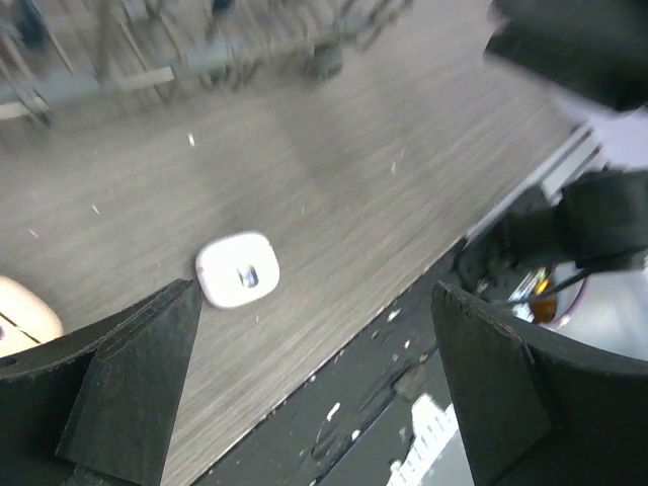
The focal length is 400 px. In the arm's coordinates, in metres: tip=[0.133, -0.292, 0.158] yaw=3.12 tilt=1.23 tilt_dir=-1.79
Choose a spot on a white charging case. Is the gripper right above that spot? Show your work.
White charging case: pixel (237, 267)
Where the gripper would land: (214, 325)
Gap right in the picture ≈ 0.005 m
Gap up in the picture ≈ 0.035 m
Picture right, in the arm's axes = (cos(yaw), sin(yaw)) = (cos(3.12), sin(3.12)) = (-1.000, 0.022)
Picture up, in the arm's axes = (-sin(yaw), cos(yaw)) = (-0.022, -1.000)
Move = gap right · picture right + gap up · picture up = 0.005 · (-1.000, 0.022) + 0.035 · (-0.022, -1.000) = (-0.006, -0.035) m
Target = tip + move = (0.133, -0.292) + (-0.006, -0.035) = (0.127, -0.327) m
Length of the move = √((-0.006)² + (-0.035)²) = 0.036 m
Lined up (within 0.02 m)? 0.036 ≥ 0.02, so no
